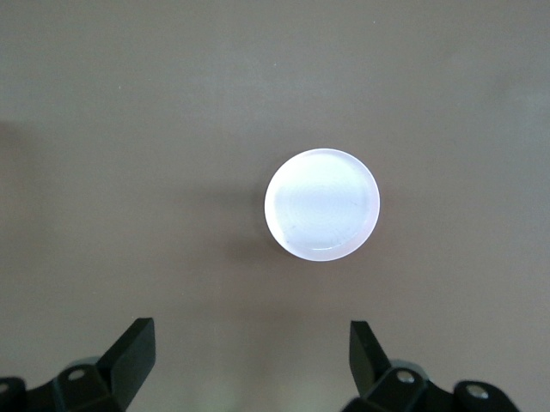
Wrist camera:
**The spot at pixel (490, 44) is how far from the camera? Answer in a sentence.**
From the lens, the spot at pixel (490, 44) is about 50.2 cm away.

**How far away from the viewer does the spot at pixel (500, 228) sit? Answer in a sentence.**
The camera depth at the spot at pixel (500, 228) is 56.3 cm.

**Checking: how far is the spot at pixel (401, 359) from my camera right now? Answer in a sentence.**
Looking through the camera, the spot at pixel (401, 359) is about 61.2 cm away.

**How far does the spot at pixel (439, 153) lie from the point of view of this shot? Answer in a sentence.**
From where the picture was taken, the spot at pixel (439, 153) is about 53.6 cm away.

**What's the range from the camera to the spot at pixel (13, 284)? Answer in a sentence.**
The spot at pixel (13, 284) lies at roughly 57.3 cm from the camera.

